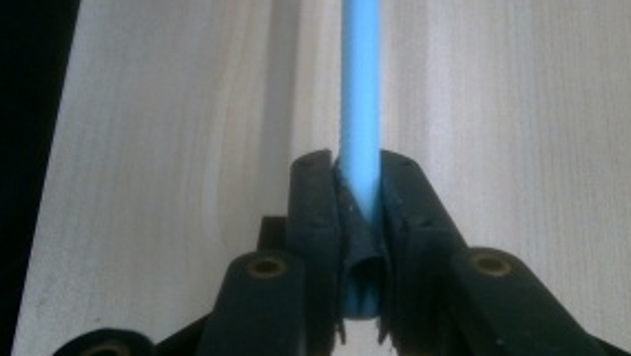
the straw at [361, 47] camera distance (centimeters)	9.1
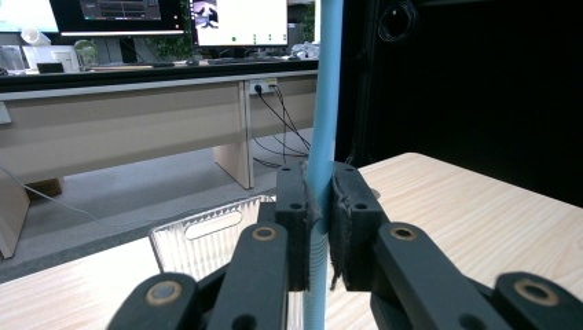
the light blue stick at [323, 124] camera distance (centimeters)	9.1
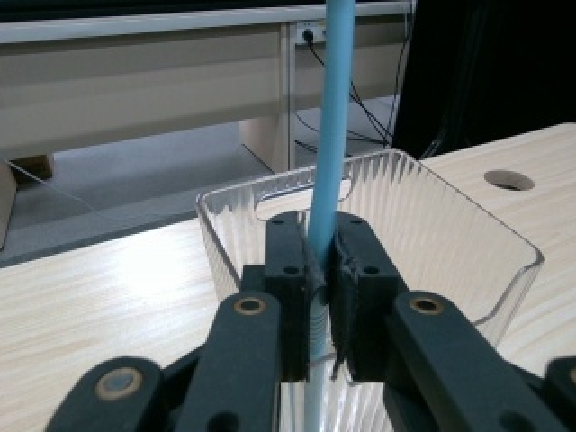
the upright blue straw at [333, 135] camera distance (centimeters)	9.1
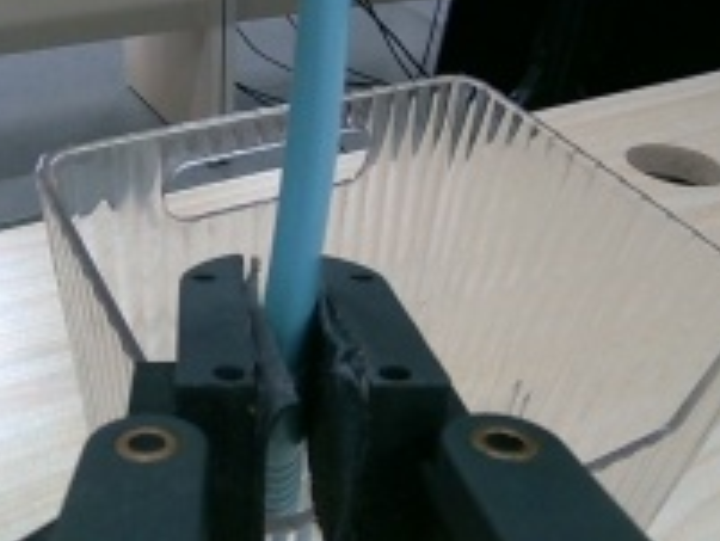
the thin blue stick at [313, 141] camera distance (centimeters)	9.2
